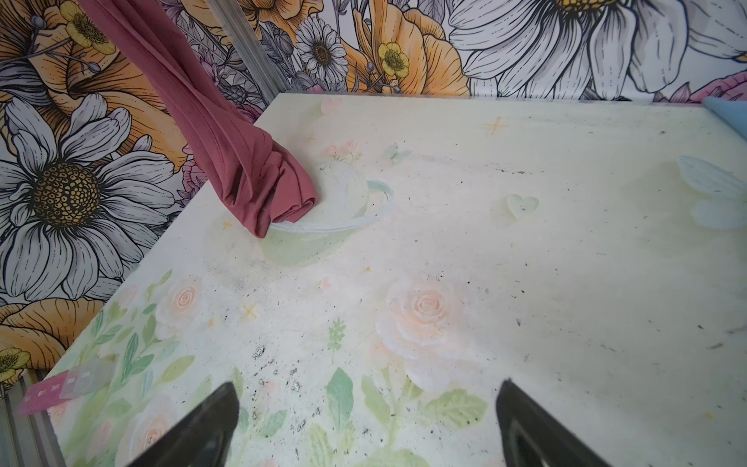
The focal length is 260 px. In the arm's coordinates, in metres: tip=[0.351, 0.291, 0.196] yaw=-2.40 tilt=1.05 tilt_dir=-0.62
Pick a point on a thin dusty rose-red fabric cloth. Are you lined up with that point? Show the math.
Thin dusty rose-red fabric cloth: at (263, 185)
Where the gripper would land if lowered straight down: (430, 408)
Error right in the picture ≈ -0.211 m
Error up in the picture ≈ 0.279 m
Picture right, in the arm's axes = (cos(yaw), sin(yaw)) = (cos(-2.40), sin(-2.40)) = (-0.737, -0.675)
Picture up, in the arm's axes = (-sin(yaw), cos(yaw)) = (0.675, -0.737)
Move = error right × picture right + error up × picture up = -0.211 × (-0.737, -0.675) + 0.279 × (0.675, -0.737) = (0.344, -0.063) m
Goal = tip + move = (0.351, 0.291) + (0.344, -0.063) = (0.695, 0.228) m
Distance to move = √(0.344² + (-0.063)²) = 0.350 m
Lined up (within 0.02 m)? 0.350 ≥ 0.02, so no
